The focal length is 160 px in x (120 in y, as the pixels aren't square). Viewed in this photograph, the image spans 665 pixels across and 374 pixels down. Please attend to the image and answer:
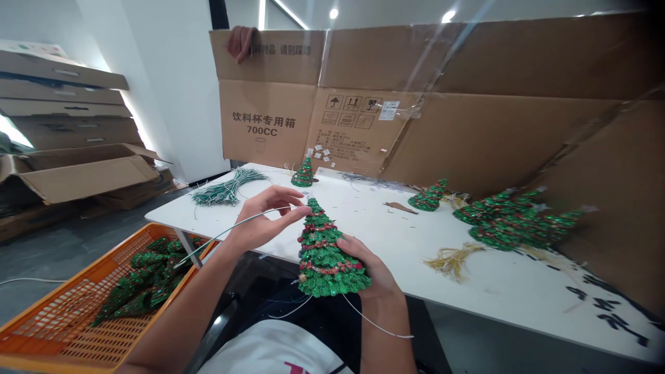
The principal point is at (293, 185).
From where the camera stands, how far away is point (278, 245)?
393 millimetres

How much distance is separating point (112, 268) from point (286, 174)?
1.024m

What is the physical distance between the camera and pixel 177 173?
181.4 cm

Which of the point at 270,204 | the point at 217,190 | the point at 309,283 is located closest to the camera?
the point at 309,283

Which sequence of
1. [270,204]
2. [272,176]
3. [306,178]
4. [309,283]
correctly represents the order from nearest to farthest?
[309,283], [270,204], [306,178], [272,176]

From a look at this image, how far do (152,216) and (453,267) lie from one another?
802 millimetres

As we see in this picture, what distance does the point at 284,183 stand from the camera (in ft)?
2.447

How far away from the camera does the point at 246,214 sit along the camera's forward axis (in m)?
0.239

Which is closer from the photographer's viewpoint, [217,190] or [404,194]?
[217,190]

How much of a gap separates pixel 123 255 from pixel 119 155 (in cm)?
125.3

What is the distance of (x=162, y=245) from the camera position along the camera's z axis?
92.4 cm

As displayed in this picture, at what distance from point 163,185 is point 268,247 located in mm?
1727

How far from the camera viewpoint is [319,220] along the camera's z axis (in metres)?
0.255

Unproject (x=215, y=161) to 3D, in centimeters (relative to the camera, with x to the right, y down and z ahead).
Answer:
(-89.8, -36.9, 187.3)

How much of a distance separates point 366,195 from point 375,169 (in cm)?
16.6

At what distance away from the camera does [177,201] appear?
52.5cm

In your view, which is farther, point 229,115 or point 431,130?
point 229,115

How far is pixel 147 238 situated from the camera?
0.938 m

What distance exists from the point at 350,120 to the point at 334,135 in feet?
0.321

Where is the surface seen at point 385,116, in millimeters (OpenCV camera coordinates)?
(355, -352, 626)

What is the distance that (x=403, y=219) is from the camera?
575 millimetres

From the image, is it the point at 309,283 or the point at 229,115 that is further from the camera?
the point at 229,115

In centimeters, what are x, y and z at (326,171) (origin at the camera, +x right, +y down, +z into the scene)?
(19.1, -10.3, 91.6)
